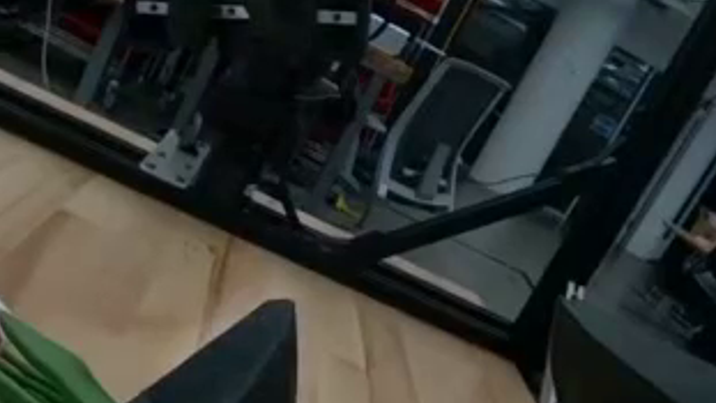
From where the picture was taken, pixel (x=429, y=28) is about 14 ft away.
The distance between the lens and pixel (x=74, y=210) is 2 ft.
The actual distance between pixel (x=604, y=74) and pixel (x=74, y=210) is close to 16 ft.
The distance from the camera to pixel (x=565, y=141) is 16 ft.
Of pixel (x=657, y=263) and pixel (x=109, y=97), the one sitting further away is pixel (x=657, y=263).
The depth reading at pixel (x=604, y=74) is 16 ft.
